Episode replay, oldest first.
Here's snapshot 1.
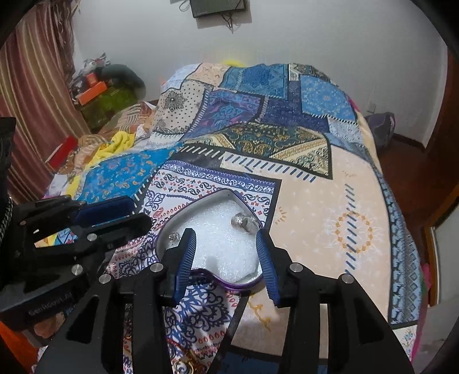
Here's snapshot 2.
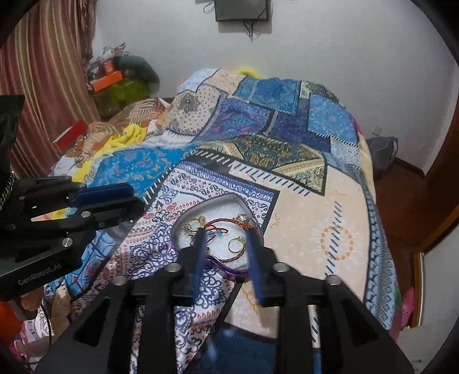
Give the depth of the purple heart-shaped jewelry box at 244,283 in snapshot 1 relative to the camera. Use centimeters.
approximately 12.3 cm
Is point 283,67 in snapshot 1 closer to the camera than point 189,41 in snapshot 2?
yep
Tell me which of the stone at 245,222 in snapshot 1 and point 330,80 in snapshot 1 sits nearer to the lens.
the stone at 245,222 in snapshot 1
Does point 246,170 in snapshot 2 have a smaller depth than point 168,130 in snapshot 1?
yep
